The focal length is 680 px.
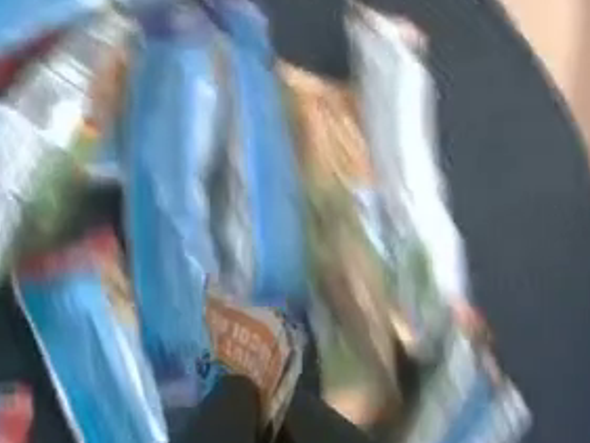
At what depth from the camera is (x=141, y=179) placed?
0.22 meters

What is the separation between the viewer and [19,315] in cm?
20.6

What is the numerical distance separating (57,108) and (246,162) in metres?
0.07

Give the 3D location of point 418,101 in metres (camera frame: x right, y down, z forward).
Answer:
(0.047, -0.046, 0.284)

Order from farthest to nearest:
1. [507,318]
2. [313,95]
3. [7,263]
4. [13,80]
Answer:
[507,318] → [313,95] → [13,80] → [7,263]

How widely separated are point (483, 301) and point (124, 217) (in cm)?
15.6

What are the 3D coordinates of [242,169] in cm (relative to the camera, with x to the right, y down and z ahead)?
(-1.9, -1.8, 23.6)

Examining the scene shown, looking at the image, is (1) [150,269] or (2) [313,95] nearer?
(1) [150,269]

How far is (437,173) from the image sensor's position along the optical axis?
0.988 feet

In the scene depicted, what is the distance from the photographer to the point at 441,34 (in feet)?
1.06

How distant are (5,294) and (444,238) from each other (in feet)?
0.53

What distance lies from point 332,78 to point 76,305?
0.15 metres

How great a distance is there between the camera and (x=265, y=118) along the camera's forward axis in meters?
0.25

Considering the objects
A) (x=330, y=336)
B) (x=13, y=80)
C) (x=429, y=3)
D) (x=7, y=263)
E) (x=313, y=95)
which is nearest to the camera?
(x=7, y=263)

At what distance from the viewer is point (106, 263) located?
0.21 m

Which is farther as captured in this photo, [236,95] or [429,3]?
[429,3]

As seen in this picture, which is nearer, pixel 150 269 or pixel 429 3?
pixel 150 269

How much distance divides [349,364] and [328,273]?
32 millimetres

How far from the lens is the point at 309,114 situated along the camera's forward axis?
0.26m

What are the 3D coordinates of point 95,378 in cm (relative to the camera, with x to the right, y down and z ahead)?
(-6.0, 4.7, 19.5)

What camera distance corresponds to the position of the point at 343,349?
23.5 centimetres

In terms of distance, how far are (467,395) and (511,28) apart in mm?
178

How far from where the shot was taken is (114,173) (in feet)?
0.72
